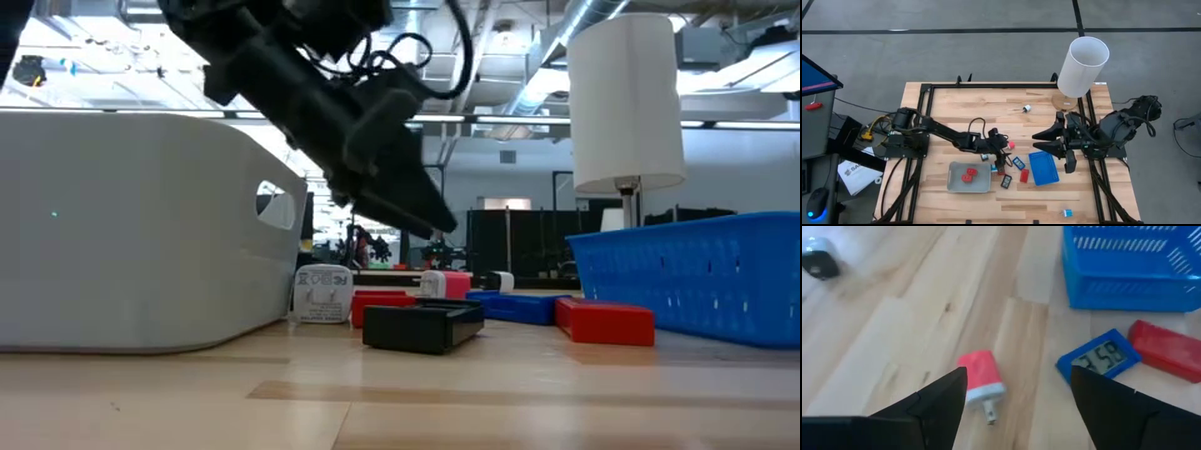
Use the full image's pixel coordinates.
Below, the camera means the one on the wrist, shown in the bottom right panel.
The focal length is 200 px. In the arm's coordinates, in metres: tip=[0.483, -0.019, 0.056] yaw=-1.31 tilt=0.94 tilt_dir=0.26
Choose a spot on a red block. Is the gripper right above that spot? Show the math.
Red block: at (1166, 348)
Where the gripper would land: (1015, 407)
Error right in the image: about 0.131 m
Error up in the image: about 0.045 m
Image right, in the arm's axes = (cos(yaw), sin(yaw)) = (cos(-1.31), sin(-1.31)) = (0.258, -0.966)
Image up, in the arm's axes = (-sin(yaw), cos(yaw)) = (0.966, 0.258)
Move = error right * image right + error up * image up = 0.131 * (0.258, -0.966) + 0.045 * (0.966, 0.258) = (0.077, -0.115) m
Target = tip + move = (0.483, -0.019) + (0.077, -0.115) = (0.560, -0.134) m
Distance to move = sqrt(0.077^2 + (-0.115)^2) = 0.138 m
Lined up (within 0.02 m)? 0.138 >= 0.02, so no
